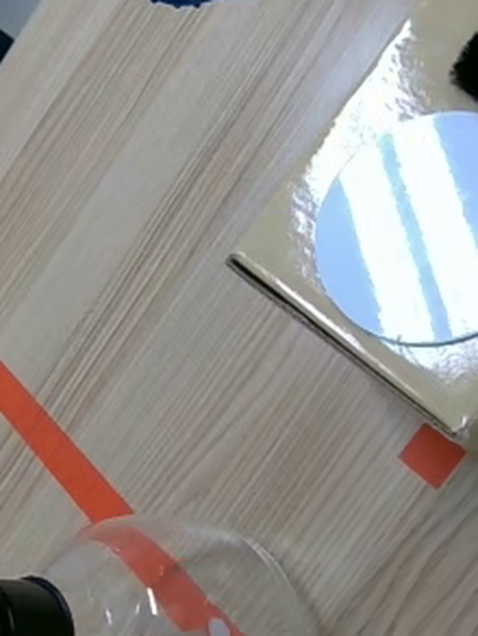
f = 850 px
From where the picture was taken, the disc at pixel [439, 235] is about 248 mm away.
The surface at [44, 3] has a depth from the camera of 553 mm.
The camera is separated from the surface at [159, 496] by 399 mm.
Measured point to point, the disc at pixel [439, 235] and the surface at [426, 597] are 151 mm apart.
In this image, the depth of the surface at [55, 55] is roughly 529 mm.
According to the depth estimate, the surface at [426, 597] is 329 mm from the camera.
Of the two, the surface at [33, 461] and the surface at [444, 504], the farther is the surface at [33, 461].
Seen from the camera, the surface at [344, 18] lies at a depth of 421 mm.
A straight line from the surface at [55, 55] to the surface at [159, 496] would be 294 mm long.
